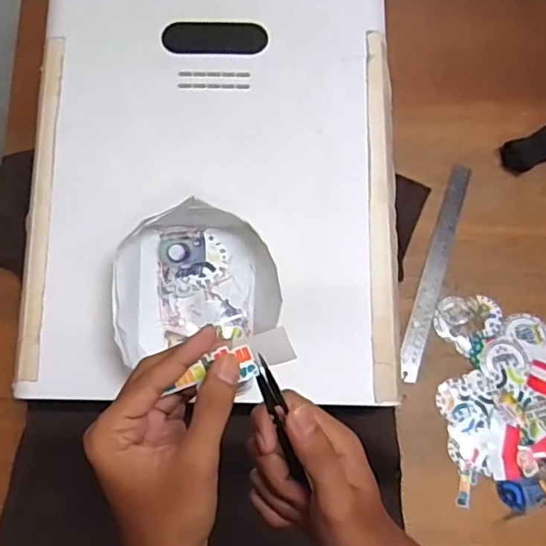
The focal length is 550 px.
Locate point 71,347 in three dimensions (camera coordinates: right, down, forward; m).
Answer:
(-0.216, 0.079, 0.572)

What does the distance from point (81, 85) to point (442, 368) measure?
0.576 meters

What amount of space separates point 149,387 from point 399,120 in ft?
2.226

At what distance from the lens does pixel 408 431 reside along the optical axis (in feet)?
2.381

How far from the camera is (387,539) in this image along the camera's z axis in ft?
1.135

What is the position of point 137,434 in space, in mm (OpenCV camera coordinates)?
(-79, 95, 310)

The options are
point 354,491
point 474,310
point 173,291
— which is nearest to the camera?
point 354,491

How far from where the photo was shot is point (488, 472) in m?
0.718

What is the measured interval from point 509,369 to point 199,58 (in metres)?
0.554

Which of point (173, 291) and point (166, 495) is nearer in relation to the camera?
point (166, 495)

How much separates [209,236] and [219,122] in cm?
14.9

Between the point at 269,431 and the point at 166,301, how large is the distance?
0.266 metres

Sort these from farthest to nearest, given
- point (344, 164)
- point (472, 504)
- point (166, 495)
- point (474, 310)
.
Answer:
point (474, 310)
point (472, 504)
point (344, 164)
point (166, 495)

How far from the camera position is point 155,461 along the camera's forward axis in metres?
0.300

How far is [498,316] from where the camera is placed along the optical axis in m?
0.779

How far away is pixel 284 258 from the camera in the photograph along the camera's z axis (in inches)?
24.58

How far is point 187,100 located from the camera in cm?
65.3

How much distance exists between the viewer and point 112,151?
0.630 m

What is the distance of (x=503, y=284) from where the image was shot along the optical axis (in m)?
0.802

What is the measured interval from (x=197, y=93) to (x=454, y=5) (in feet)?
1.655

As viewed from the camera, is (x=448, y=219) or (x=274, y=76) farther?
(x=448, y=219)

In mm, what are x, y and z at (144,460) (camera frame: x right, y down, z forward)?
(-73, 106, 300)

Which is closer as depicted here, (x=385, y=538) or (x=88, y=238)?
(x=385, y=538)
